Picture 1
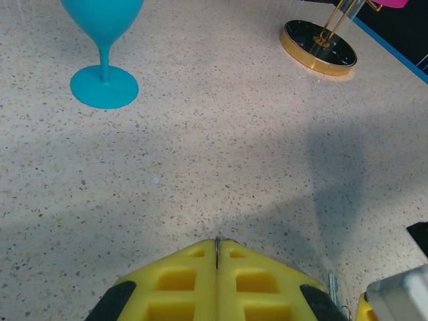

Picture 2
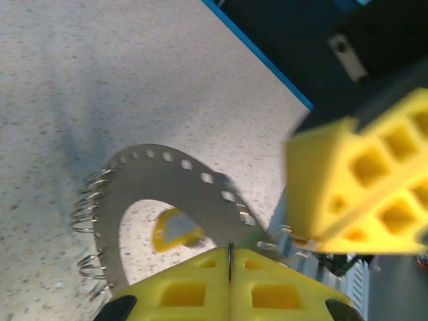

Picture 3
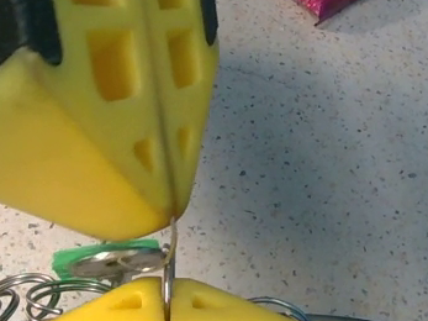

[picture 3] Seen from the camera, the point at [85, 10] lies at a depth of 6.1 cm.
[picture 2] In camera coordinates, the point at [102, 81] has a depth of 33.0 cm.
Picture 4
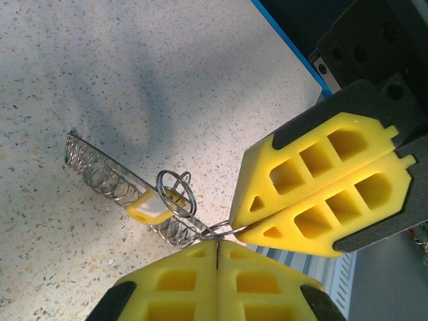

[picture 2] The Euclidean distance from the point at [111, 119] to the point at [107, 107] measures 1.6 cm.
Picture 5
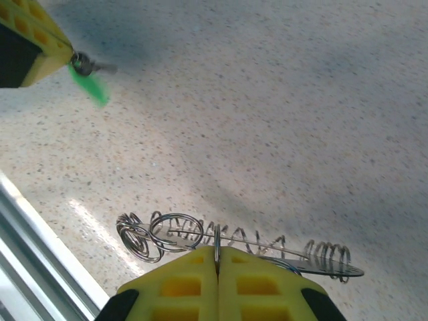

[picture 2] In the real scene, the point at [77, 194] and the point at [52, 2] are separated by 24.9 cm, point to point.
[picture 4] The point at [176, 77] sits 32.8 cm from the camera.
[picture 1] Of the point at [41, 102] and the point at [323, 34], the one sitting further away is the point at [323, 34].
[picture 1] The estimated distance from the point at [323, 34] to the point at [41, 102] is 49.7 cm.
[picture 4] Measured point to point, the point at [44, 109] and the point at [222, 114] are 20.4 cm apart.
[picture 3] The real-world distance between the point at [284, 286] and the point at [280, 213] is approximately 4.2 cm.
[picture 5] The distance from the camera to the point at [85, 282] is 27.2 cm.
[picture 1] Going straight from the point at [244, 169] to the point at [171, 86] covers 14.8 cm.
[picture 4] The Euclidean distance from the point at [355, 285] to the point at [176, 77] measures 37.6 cm.
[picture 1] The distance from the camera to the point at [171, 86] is 34.0 cm.
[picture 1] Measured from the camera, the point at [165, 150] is 27.6 cm away.
